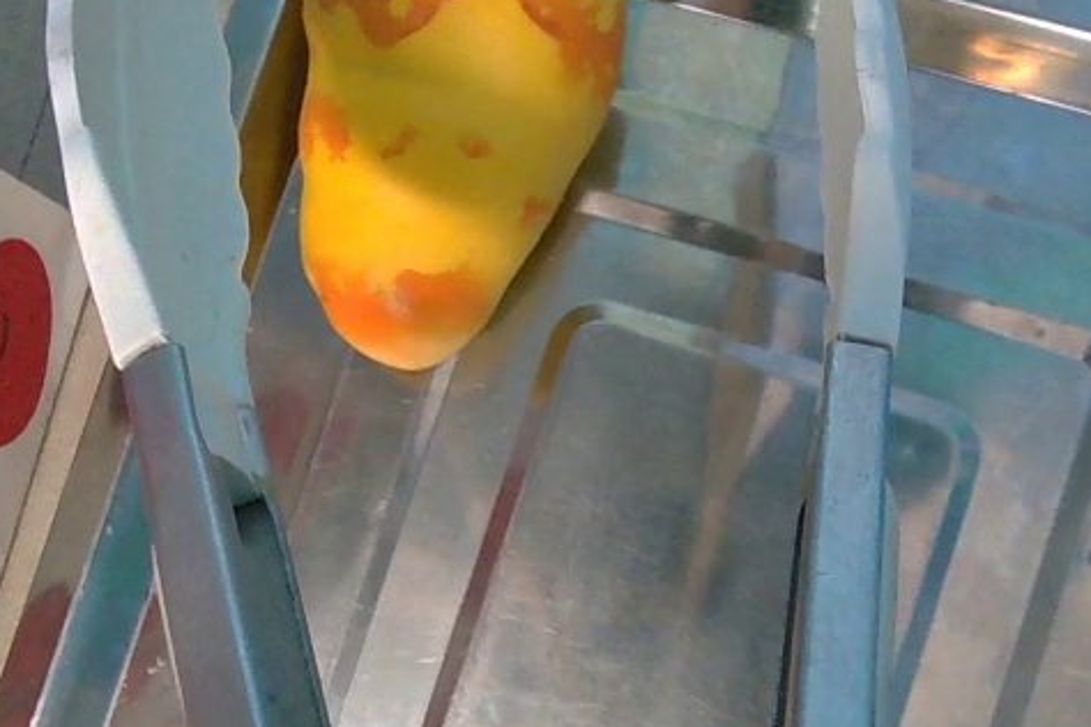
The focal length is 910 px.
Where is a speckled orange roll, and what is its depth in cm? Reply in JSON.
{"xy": [463, 54], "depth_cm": 14.9}
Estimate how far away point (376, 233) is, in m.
0.160
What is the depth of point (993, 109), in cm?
18.2
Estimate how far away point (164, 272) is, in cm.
9.6
